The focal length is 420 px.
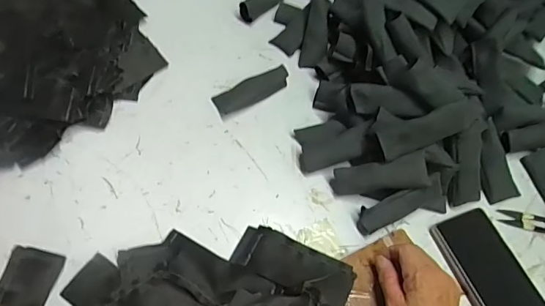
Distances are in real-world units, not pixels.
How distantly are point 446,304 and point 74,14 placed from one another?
1.881ft

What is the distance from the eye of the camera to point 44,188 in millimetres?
496

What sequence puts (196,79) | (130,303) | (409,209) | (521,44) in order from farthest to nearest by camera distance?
1. (521,44)
2. (196,79)
3. (409,209)
4. (130,303)

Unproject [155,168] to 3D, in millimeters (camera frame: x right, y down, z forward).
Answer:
(-144, 18, 519)

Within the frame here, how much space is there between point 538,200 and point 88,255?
53.4 centimetres

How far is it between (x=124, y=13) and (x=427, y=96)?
43.6 centimetres

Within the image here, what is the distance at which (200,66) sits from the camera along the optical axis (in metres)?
0.606

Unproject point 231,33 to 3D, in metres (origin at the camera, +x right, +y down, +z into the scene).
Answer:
(-0.063, -0.183, 0.647)

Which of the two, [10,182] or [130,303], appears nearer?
[130,303]

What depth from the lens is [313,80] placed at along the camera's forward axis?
59.9 cm

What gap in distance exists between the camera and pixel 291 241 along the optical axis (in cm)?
47.5

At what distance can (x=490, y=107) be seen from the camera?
54.7cm

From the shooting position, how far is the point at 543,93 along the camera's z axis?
60.8cm

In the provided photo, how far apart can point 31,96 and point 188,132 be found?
186mm

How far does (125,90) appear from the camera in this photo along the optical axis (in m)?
0.564

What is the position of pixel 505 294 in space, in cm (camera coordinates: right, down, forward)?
(27.8, 16.9, 50.4)

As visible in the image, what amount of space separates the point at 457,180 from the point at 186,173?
0.327m

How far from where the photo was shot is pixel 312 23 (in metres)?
0.617

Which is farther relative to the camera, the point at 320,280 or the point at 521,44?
the point at 521,44

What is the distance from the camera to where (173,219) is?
0.489 m

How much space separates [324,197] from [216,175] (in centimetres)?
13.5

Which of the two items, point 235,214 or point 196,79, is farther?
point 196,79

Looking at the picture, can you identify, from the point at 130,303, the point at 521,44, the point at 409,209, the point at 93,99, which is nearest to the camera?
the point at 130,303
